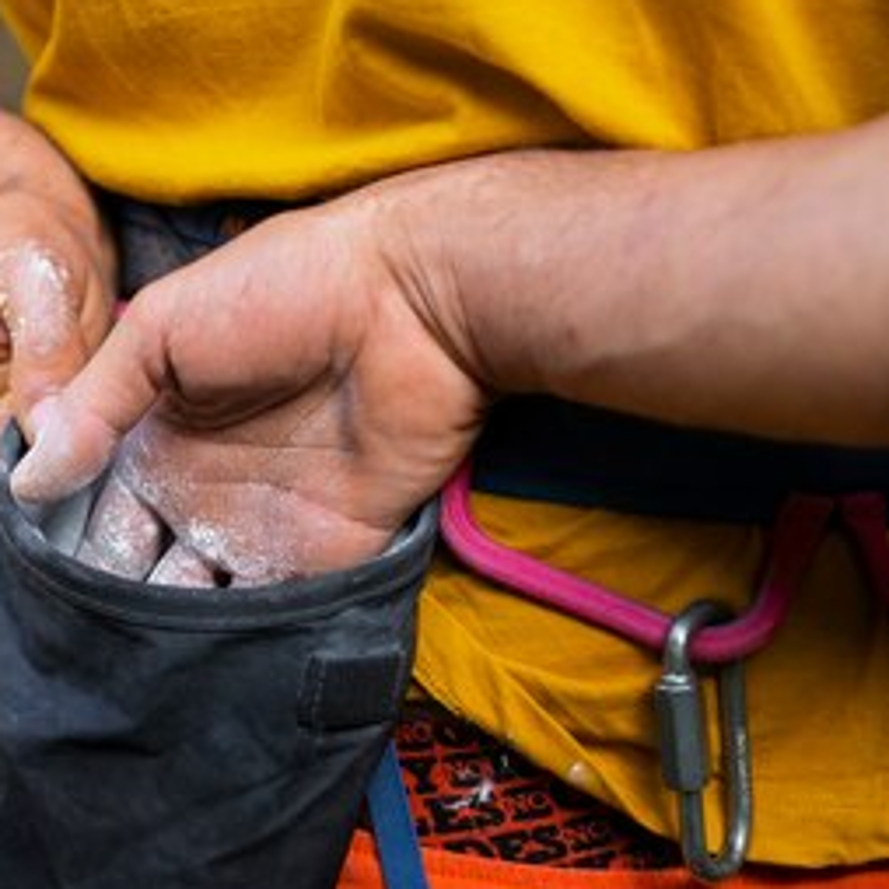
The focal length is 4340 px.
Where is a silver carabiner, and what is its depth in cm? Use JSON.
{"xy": [698, 743], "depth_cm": 124.7}
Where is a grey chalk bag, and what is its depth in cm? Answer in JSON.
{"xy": [152, 806], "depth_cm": 124.4}
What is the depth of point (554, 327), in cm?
119.1
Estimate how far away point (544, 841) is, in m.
1.295
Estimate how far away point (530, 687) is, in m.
1.272
